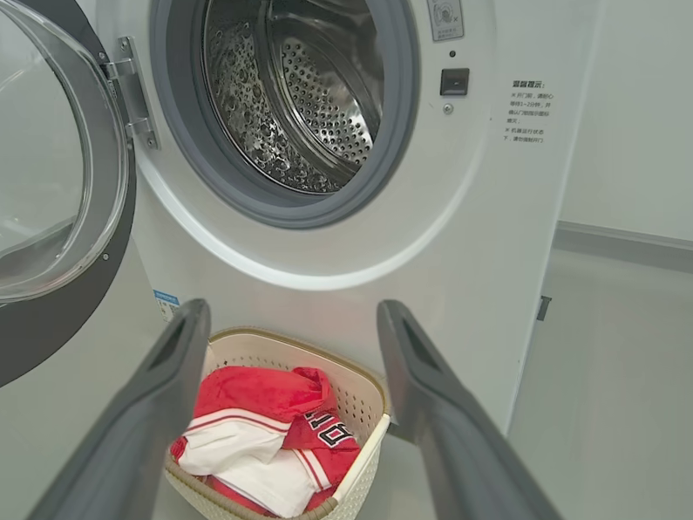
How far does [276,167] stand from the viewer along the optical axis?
0.585m

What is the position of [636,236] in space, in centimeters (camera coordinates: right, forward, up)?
(59.3, 97.5, 4.6)

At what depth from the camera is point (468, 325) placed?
0.481 meters

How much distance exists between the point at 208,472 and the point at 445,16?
52.8 cm

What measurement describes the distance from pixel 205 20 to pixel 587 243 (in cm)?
92.0

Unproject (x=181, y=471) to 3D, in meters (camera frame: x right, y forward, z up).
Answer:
(-0.179, 0.423, -0.232)

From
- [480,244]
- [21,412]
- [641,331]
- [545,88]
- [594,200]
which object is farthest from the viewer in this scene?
[594,200]

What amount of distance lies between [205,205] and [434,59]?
0.342m

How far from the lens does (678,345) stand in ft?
2.589

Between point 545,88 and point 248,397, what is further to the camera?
point 248,397

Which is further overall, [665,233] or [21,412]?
[665,233]

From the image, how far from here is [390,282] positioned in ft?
1.621

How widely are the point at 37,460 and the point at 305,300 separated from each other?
50.4 cm

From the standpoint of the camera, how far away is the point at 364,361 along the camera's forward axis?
0.568 m

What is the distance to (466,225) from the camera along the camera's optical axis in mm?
433

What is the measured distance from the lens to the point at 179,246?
0.624 metres

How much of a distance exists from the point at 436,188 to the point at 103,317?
815 millimetres

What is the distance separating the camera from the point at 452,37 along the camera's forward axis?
39.0cm

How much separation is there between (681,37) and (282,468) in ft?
3.104

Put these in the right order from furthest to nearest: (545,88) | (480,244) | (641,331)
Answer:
(641,331), (480,244), (545,88)

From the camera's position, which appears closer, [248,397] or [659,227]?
[248,397]

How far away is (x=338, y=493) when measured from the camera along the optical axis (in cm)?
39.7

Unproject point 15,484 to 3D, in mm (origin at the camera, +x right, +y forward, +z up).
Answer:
(-496, 531, -336)
